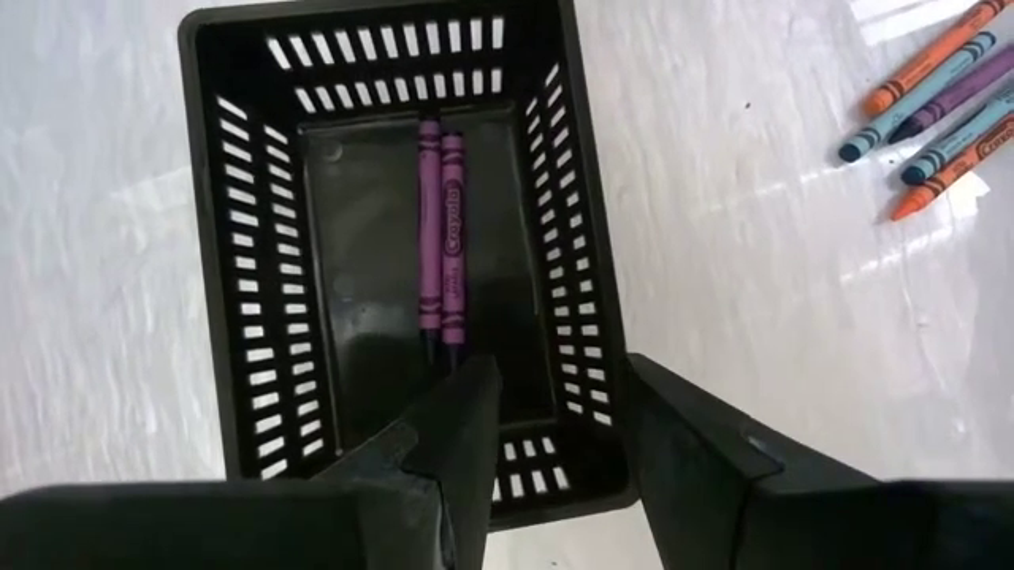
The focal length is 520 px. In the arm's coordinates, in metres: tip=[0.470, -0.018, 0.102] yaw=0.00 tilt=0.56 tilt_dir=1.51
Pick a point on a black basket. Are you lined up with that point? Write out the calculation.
Black basket: at (547, 192)
Going straight down, the gripper lands at: (531, 387)
Gap right in the picture ≈ 0.005 m
Gap up in the picture ≈ 0.069 m
Picture right, in the arm's axes = (cos(yaw), sin(yaw)) = (cos(0.00), sin(0.00)) = (1.000, 0.000)
Picture up, in the arm's axes = (-sin(yaw), cos(yaw)) = (0.000, 1.000)
Move = gap right × picture right + gap up × picture up = 0.005 × (1.000, 0.000) + 0.069 × (0.000, 1.000) = (0.005, 0.069) m
Goal = tip + move = (0.470, -0.018) + (0.005, 0.069) = (0.475, 0.051) m
Length of the move = √(0.005² + 0.069²) = 0.069 m
Lined up (within 0.02 m)? 0.069 ≥ 0.02, so no
